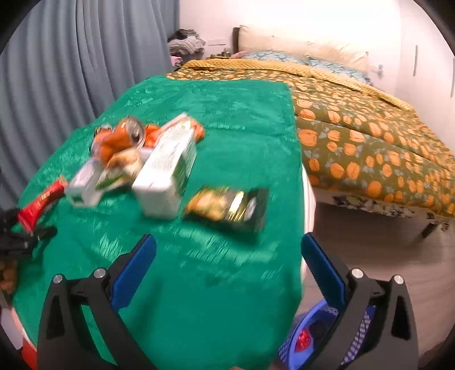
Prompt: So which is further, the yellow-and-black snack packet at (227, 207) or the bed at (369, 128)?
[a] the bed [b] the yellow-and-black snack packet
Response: [a] the bed

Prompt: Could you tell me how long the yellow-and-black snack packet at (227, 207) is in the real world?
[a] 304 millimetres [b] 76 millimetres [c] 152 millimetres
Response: [b] 76 millimetres

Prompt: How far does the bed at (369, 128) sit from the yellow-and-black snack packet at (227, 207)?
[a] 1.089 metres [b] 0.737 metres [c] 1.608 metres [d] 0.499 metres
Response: [d] 0.499 metres

